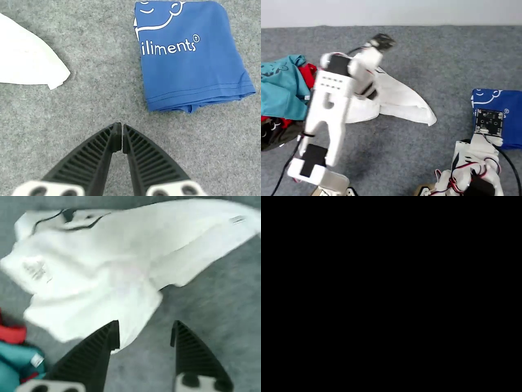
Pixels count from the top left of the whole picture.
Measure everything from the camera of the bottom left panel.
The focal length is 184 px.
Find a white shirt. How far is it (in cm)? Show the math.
Location: (102, 265)
Edge pixels: (128, 209), (137, 335)
Size in pixels = √((137 - 128)² + (335 - 209)²) = 126 px
Real size ≈ 16.8 cm
Distance = focal length × real size / size in pixels = 184 × 16.8 / 126 = 24.5 cm
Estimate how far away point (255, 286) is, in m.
0.228
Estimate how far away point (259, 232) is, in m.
0.220
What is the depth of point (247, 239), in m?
0.223
